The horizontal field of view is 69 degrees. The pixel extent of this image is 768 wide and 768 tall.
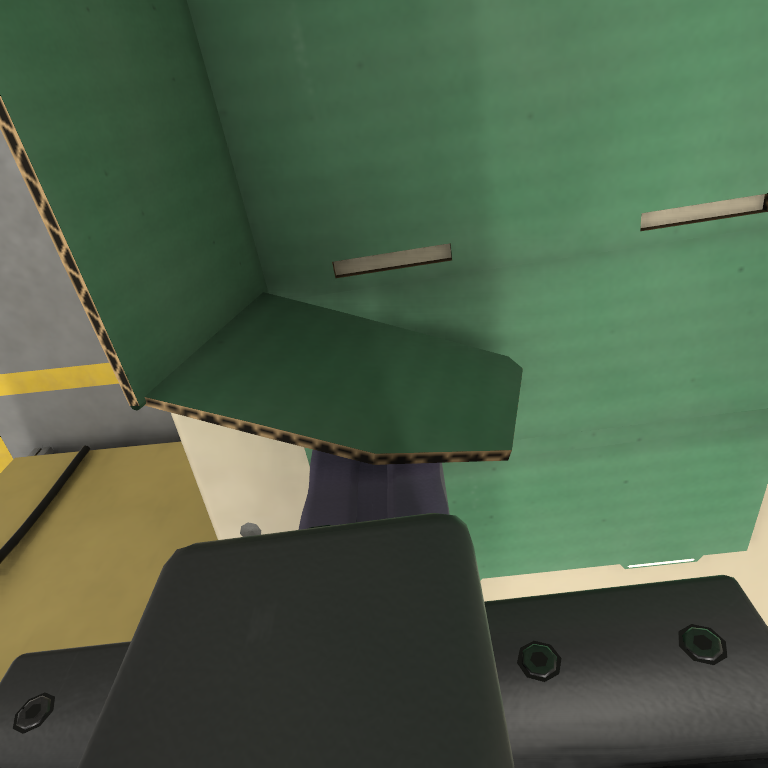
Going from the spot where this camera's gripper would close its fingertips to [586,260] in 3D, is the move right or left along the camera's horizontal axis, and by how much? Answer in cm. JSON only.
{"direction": "right", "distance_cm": 5.4}

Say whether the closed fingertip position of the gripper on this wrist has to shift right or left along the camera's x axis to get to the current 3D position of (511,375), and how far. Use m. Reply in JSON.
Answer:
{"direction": "right", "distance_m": 0.031}

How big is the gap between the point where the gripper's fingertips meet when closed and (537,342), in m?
0.048

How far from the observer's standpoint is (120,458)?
3.750 ft

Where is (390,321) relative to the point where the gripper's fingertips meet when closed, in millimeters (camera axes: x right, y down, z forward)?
(2, -24, 0)

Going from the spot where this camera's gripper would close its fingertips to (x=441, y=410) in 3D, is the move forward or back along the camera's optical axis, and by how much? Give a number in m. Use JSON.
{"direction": "back", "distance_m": 0.039}

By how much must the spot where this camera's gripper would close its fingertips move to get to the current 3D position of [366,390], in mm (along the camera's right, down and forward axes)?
(-4, -5, -37)

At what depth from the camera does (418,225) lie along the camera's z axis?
145 mm

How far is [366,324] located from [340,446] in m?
0.048

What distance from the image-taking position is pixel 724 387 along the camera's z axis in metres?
0.169

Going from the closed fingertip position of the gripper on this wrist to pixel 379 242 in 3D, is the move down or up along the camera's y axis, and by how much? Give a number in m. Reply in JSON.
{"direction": "up", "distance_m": 0.044}

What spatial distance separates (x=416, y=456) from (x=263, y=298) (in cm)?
6.7

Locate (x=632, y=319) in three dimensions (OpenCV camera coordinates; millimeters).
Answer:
(70, -18, 158)

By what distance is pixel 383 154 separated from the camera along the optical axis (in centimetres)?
13.6

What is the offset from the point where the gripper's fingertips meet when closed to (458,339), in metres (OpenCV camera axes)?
(0.021, -0.019, 0.003)

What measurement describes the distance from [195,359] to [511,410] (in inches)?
2.76

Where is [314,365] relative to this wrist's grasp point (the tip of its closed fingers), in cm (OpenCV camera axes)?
(-1.6, -1.1, -3.2)

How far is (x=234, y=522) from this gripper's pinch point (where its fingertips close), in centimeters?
8.2

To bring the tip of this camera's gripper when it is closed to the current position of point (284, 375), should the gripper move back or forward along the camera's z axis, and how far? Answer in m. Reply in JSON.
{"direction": "back", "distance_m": 0.037}

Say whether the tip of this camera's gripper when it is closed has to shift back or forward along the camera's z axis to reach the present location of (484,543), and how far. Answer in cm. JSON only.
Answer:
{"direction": "forward", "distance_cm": 4.4}
